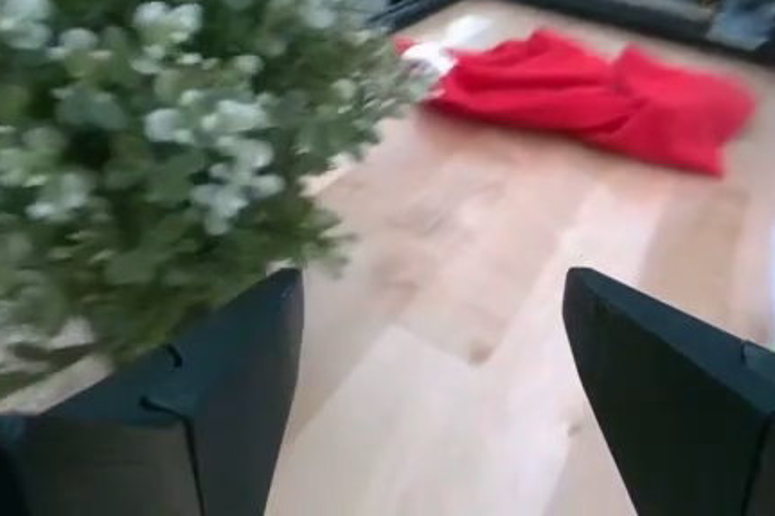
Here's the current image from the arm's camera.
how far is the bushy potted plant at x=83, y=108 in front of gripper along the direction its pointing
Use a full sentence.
In the pointing direction, the distance still to close between the jaws and the bushy potted plant at x=83, y=108 is 13 millimeters.
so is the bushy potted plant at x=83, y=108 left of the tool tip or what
Yes.
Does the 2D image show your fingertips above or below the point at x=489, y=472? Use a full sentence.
In the 2D image, the fingertips are above the point at x=489, y=472.
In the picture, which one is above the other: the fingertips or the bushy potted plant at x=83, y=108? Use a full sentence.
The bushy potted plant at x=83, y=108 appears above the fingertips in the picture.
